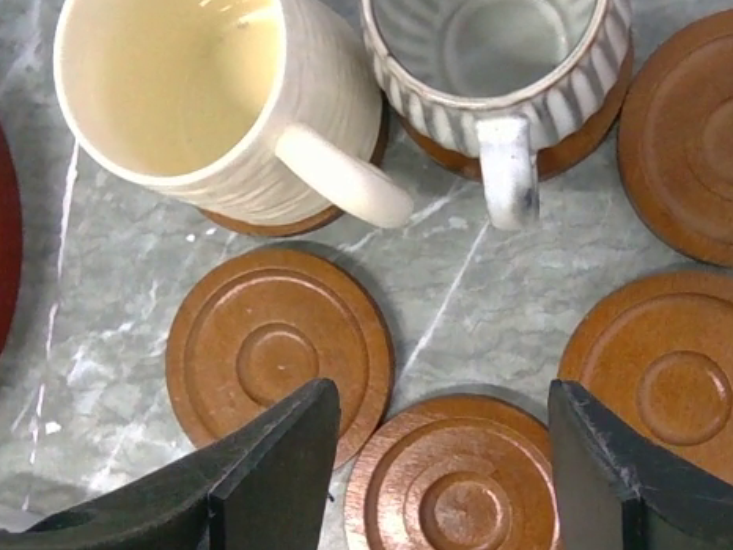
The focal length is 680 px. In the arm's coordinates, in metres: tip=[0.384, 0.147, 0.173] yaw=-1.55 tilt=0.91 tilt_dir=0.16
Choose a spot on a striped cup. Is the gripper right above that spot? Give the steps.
Striped cup: at (489, 29)
Where the gripper would land: (519, 359)
Error right in the image: about -0.011 m
Error up in the image: about 0.145 m
Image right, in the arm's axes = (cos(yaw), sin(yaw)) = (cos(-1.55), sin(-1.55)) = (0.021, -1.000)
Image up, in the arm's axes = (-sin(yaw), cos(yaw)) = (1.000, 0.021)
Move = error right * image right + error up * image up = -0.011 * (0.021, -1.000) + 0.145 * (1.000, 0.021) = (0.145, 0.014) m
Target = tip + move = (0.384, 0.147) + (0.145, 0.014) = (0.529, 0.161) m
Length of the move = sqrt(0.145^2 + 0.014^2) = 0.146 m
Lined up (within 0.02 m)? 0.146 >= 0.02, so no
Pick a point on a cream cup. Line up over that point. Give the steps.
Cream cup: at (198, 68)
Where the gripper would land: (519, 359)
Error right in the image: about -0.141 m
Error up in the image: about 0.131 m
Image right, in the arm's axes = (cos(yaw), sin(yaw)) = (cos(-1.55), sin(-1.55)) = (0.021, -1.000)
Image up, in the arm's axes = (-sin(yaw), cos(yaw)) = (1.000, 0.021)
Move = error right * image right + error up * image up = -0.141 * (0.021, -1.000) + 0.131 * (1.000, 0.021) = (0.128, 0.144) m
Target = tip + move = (0.384, 0.147) + (0.128, 0.144) = (0.512, 0.291) m
Length of the move = sqrt(0.128^2 + 0.144^2) = 0.193 m
Lined up already (within 0.02 m)? 0.193 >= 0.02, so no
